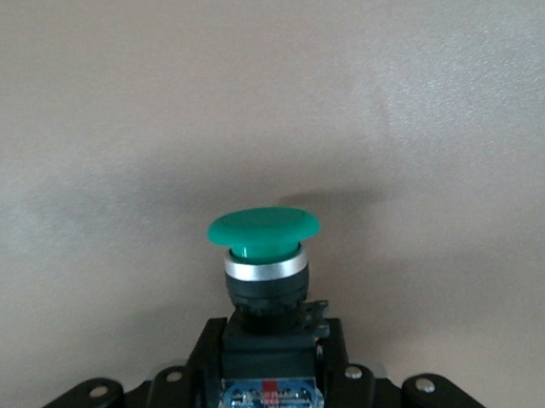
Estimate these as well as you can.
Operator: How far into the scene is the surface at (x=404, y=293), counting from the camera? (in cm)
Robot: Depth: 17.2 centimetres.
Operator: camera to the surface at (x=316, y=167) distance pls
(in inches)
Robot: 6.7 inches.
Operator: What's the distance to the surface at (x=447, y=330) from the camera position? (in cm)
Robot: About 17.1 centimetres.
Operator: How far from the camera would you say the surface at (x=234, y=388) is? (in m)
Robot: 0.142 metres, roughly.
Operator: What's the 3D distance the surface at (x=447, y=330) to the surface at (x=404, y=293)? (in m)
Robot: approx 0.025 metres
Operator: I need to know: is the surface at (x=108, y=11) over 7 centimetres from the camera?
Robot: Yes.
